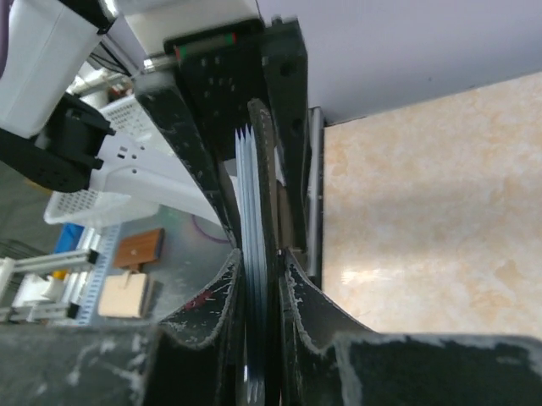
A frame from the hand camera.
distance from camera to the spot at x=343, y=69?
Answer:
The depth of the spot at x=343, y=69 is 66.4 cm.
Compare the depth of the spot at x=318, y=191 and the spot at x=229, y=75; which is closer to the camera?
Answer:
Out of the spot at x=318, y=191 and the spot at x=229, y=75, closest to the camera is the spot at x=229, y=75.
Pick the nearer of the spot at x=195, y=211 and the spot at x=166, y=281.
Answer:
Of the spot at x=195, y=211 and the spot at x=166, y=281, the one in front from the camera's view is the spot at x=195, y=211.
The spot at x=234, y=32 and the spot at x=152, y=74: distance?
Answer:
The straight-line distance between the spot at x=234, y=32 and the spot at x=152, y=74 is 4.4 cm.
